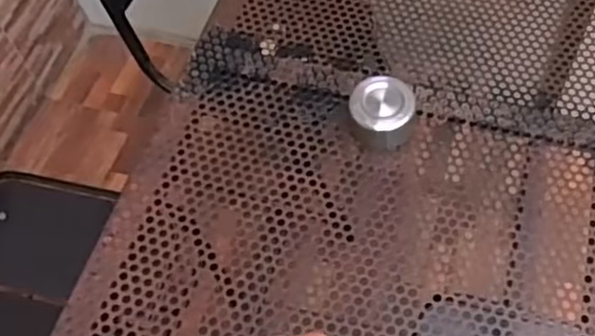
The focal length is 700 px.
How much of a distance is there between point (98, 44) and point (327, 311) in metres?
1.325

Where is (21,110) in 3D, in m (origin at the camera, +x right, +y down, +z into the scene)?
(-0.643, -0.135, 1.755)

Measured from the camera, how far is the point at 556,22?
3.266 feet

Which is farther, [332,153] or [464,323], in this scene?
[332,153]

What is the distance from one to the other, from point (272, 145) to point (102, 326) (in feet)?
0.943

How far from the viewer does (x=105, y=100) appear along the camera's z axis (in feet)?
5.991

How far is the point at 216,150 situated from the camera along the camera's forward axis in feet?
2.907

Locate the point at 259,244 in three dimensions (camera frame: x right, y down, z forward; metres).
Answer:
(-0.041, 0.088, 0.819)

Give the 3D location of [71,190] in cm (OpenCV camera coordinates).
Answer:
(-39.0, 3.9, 128.8)

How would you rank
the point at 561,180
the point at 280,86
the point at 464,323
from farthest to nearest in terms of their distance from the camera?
the point at 280,86 > the point at 561,180 > the point at 464,323

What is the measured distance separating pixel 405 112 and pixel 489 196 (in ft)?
0.470

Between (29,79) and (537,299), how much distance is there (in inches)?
55.07

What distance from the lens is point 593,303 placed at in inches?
29.12

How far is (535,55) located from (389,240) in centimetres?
36.0

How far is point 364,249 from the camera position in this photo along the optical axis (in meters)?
0.805

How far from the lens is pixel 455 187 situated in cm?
83.2

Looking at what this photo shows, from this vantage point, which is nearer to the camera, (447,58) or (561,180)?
(561,180)

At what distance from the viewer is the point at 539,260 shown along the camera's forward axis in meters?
0.784

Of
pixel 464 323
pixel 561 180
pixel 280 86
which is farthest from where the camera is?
pixel 280 86

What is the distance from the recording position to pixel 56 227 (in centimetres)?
127.3

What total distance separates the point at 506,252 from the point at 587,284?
96mm

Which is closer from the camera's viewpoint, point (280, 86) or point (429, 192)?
point (429, 192)

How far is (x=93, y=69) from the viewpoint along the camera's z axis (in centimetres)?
185.4
